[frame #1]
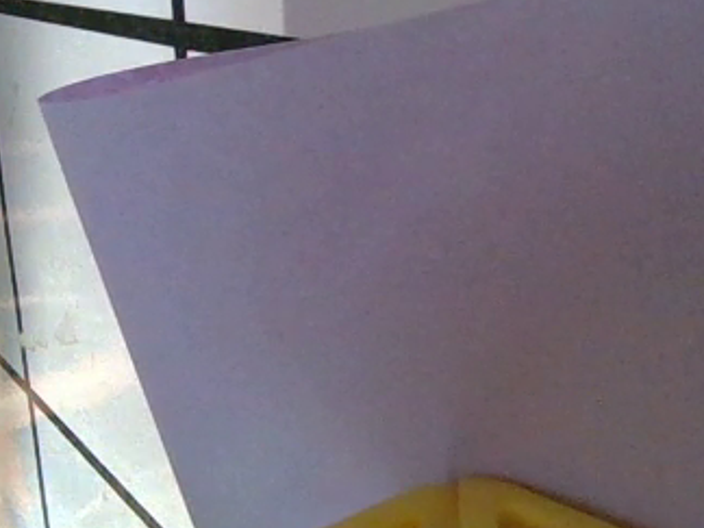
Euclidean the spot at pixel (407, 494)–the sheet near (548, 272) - 1 inch.
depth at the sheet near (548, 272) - 3 inches.
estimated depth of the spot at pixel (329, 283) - 4 inches.
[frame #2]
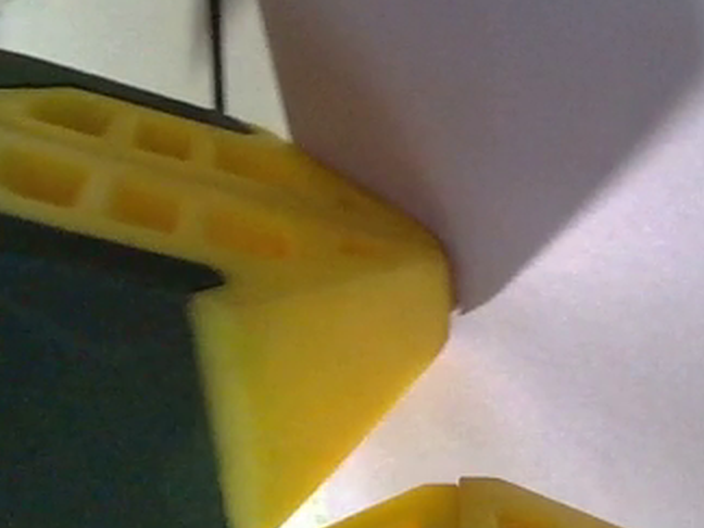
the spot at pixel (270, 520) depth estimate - 4 inches.
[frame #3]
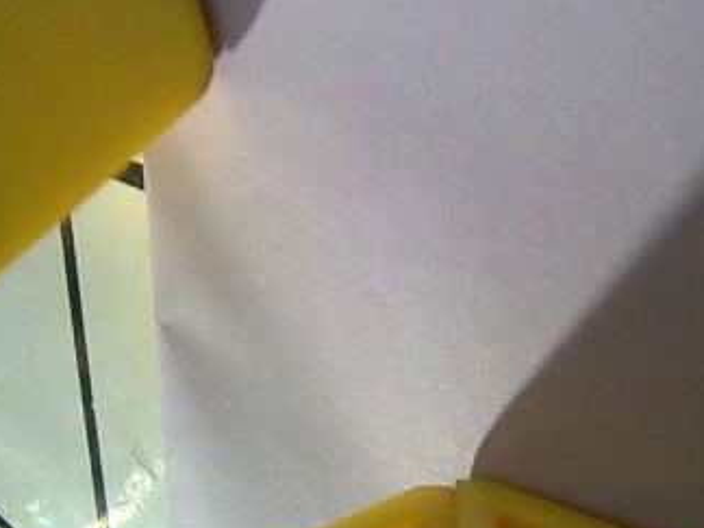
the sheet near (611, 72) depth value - 3 inches.
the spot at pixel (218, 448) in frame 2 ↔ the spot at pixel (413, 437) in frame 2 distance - 2 inches.
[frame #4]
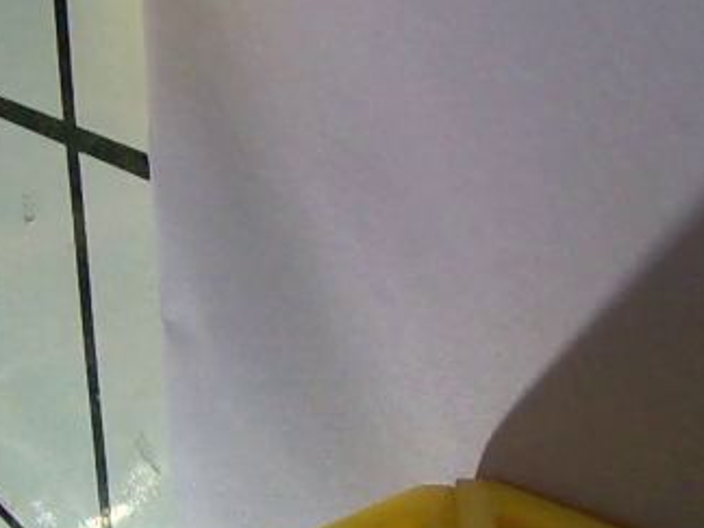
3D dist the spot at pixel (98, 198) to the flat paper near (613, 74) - 4 inches.
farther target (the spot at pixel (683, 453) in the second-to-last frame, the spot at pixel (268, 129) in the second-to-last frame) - The spot at pixel (268, 129) in the second-to-last frame.
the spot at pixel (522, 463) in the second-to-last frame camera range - 3 inches.
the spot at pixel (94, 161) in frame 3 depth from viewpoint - 4 inches.
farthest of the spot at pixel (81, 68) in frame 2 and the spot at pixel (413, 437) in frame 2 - The spot at pixel (81, 68) in frame 2.
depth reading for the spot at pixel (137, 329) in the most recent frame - 5 inches.
